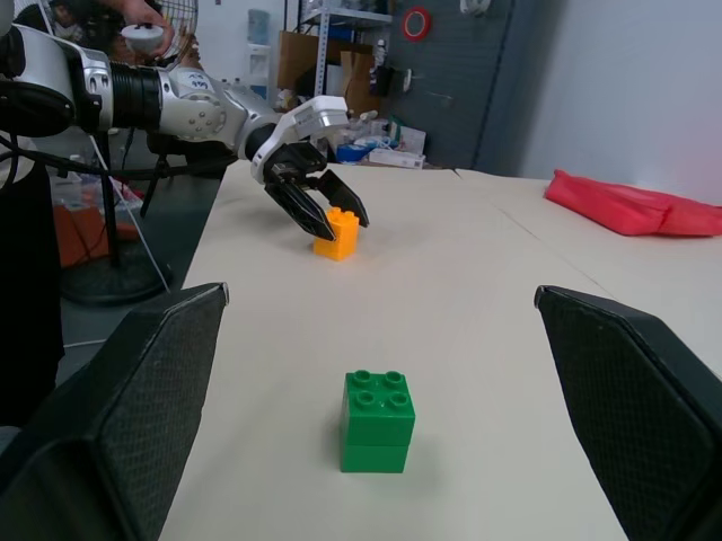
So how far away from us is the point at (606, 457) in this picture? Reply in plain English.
The estimated depth of the point at (606, 457) from the camera is 74mm.
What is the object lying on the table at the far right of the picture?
It is a red item that appears to be made of fabric.
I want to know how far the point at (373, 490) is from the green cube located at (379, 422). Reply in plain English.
The 3D distance between the point at (373, 490) and the green cube located at (379, 422) comes to 36mm.
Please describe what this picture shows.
A gripper's two dark fingers frame a pale tabletop holding a green toy brick stack, while another robotic arm farther back grips an orange brick in a cluttered workshop.
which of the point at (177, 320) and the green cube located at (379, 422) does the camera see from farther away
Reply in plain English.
From the camera's viewpoint, the farther of the point at (177, 320) and the green cube located at (379, 422) is the green cube located at (379, 422).
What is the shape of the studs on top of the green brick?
The studs are round.
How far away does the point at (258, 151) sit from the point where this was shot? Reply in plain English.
The camera depth at the point at (258, 151) is 424mm.
